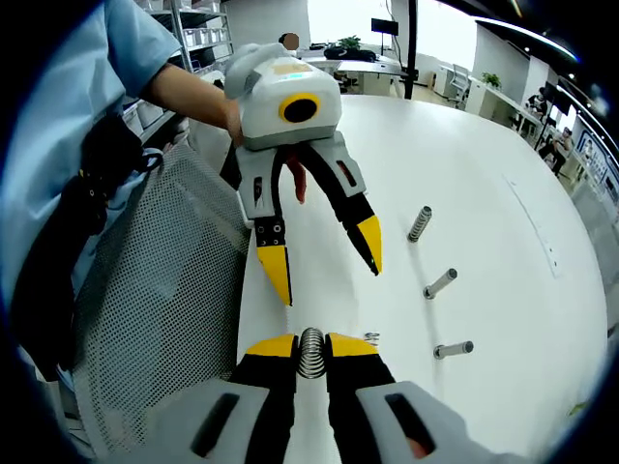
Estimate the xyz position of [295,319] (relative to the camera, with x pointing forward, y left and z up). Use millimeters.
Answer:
(209, 19, -87)

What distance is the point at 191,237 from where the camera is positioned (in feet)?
0.71

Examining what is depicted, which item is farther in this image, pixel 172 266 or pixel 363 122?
pixel 363 122

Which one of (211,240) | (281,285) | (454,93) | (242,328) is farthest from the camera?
(454,93)

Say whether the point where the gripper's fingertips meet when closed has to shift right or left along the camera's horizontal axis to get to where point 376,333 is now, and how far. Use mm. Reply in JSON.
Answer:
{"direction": "right", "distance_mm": 63}

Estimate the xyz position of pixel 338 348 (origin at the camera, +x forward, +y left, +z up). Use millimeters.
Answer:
(90, -13, -54)

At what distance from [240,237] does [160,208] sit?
128 mm

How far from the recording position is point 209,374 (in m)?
0.17

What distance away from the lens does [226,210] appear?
0.27 meters

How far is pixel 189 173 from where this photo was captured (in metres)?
0.21

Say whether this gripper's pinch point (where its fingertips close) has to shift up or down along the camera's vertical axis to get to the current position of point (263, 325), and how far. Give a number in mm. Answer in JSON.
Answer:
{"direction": "down", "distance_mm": 33}

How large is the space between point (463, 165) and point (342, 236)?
0.35 metres

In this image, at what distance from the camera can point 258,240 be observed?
14.9 cm

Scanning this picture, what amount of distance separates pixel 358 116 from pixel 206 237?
48.3 cm

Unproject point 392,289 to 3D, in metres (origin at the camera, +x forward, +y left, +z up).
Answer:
(0.218, -0.091, -0.058)

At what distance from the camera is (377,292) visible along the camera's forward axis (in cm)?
21.9

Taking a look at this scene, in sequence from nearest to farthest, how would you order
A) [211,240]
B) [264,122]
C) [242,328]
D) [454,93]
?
[264,122] → [242,328] → [211,240] → [454,93]

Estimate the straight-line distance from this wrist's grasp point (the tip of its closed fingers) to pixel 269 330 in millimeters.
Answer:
100

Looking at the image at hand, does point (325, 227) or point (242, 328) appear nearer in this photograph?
point (242, 328)

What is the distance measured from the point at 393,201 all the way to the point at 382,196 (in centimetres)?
1.8

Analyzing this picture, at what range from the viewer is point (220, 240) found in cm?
25.5

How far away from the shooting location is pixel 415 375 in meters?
0.16

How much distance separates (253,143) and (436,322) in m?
0.26

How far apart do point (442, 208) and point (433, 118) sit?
1.425 feet

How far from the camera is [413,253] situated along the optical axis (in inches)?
9.49

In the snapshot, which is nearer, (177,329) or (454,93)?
(177,329)

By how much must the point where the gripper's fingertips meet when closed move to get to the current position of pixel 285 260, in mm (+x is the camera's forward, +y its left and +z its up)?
(26, 24, 46)
